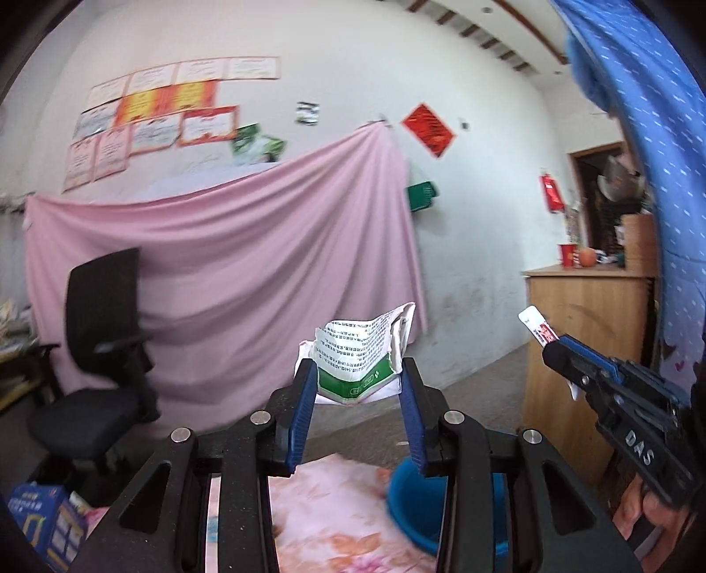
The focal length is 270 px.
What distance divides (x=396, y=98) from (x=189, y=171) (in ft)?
4.026

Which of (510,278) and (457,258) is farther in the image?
(510,278)

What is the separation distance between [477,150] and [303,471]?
2042 millimetres

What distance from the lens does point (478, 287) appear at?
1.568 meters

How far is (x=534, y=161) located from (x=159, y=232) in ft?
9.724

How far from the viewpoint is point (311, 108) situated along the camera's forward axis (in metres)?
1.090

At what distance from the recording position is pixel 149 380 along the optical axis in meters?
0.774

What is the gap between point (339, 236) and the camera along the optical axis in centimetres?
113.8

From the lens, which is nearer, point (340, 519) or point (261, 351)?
point (340, 519)

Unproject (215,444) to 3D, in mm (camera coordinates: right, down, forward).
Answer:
(-40, 42, 62)

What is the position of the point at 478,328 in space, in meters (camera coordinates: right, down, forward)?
(0.790, 0.198, 1.582)

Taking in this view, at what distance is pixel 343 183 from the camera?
44.63 inches

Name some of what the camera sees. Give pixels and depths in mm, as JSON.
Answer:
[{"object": "blue bin", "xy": [414, 506], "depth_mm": 347}, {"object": "crumpled green-and-white wrapper", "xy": [360, 357], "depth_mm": 118}]

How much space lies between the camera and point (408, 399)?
0.092 m

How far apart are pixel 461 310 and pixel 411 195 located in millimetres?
729

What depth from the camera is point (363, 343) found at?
12.3cm

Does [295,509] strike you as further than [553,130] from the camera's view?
No

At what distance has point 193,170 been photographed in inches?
35.20
